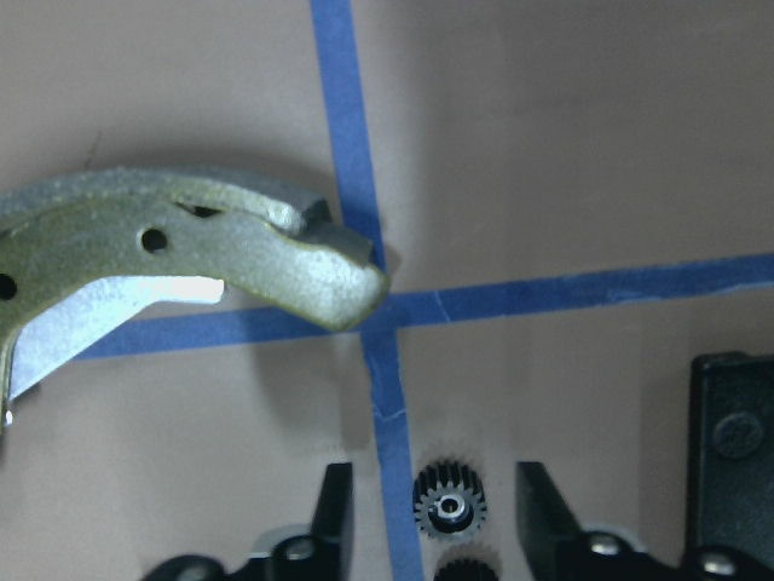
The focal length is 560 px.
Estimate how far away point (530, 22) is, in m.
0.14
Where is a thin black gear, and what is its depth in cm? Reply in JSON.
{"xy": [450, 502], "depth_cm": 16.9}
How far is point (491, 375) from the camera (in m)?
0.16
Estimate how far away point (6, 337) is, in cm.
14.6
